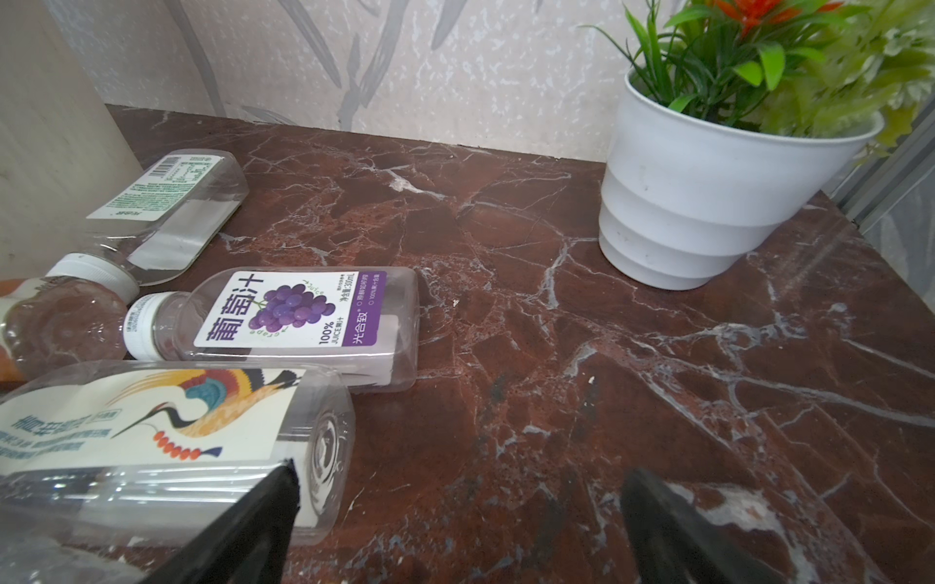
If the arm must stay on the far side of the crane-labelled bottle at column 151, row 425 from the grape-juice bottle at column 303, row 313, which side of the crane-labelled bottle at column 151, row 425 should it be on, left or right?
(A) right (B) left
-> B
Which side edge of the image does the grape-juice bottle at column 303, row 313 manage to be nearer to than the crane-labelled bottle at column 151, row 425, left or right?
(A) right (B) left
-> A
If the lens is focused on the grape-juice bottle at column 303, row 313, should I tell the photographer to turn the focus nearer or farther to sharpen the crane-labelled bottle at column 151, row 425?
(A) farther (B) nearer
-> B
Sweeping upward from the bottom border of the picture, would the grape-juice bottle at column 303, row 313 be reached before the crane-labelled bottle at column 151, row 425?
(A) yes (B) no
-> B
